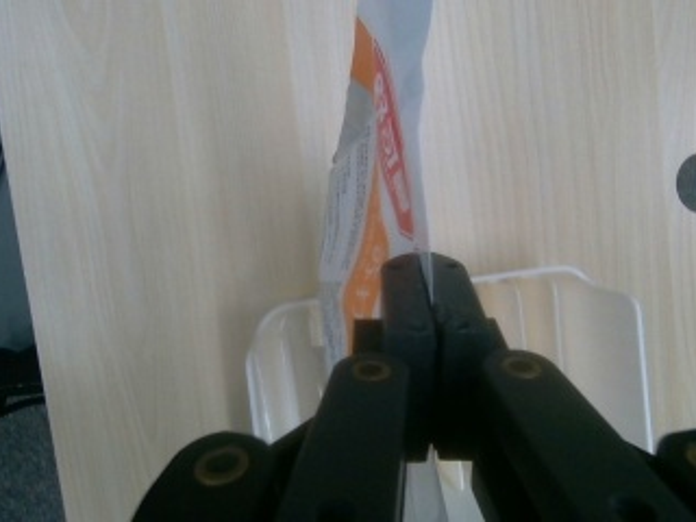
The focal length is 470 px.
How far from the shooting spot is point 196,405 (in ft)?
1.12

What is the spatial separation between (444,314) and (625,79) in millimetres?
383

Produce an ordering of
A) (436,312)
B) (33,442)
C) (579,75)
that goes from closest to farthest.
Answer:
(436,312) → (579,75) → (33,442)

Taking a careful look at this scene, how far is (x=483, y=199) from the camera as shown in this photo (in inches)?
14.13

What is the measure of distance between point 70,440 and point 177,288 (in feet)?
0.41

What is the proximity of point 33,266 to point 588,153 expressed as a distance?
414 millimetres

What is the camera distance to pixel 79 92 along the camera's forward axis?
1.063ft

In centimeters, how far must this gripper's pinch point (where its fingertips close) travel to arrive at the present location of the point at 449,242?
25.4

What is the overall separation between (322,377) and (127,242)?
0.545 feet

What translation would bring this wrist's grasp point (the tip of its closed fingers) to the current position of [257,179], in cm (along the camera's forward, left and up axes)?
(22.8, 7.9, 6.4)

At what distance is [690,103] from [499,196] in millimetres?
187

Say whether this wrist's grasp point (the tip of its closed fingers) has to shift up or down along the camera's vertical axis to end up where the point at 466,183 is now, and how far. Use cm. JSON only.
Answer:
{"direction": "up", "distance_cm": 6.5}

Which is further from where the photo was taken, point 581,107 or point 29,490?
point 29,490

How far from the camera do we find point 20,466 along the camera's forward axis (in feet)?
2.91

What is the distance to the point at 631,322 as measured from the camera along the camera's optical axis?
0.28 meters

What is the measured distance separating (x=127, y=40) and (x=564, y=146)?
32.7cm

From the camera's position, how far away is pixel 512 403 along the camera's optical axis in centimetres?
6.3

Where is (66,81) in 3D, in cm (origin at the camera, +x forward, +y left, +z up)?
(32.3, 18.6, 11.9)

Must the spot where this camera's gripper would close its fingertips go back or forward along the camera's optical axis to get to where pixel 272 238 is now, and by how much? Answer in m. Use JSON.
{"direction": "forward", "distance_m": 0.231}

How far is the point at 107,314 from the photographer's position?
1.095 ft

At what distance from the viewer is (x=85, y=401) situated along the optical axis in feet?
1.10

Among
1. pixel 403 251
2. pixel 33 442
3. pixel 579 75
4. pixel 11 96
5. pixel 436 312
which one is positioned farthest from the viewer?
pixel 33 442

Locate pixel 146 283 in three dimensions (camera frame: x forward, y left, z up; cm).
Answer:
(33.5, 13.9, -1.6)

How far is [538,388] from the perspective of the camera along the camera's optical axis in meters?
0.07

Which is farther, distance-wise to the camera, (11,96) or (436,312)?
(11,96)

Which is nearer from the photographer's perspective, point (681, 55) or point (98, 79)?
point (98, 79)

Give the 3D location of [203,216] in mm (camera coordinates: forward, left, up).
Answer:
(337, 100, 31)
